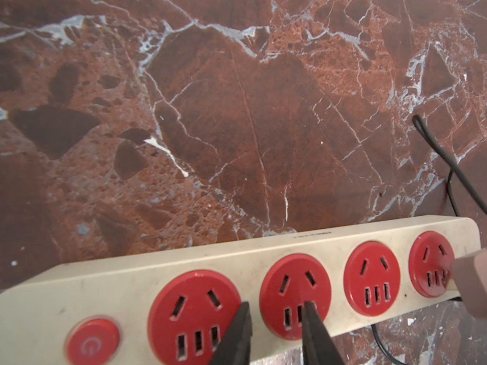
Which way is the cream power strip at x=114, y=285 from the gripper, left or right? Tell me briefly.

Relative to the gripper, the cream power strip at x=114, y=285 is on the left.

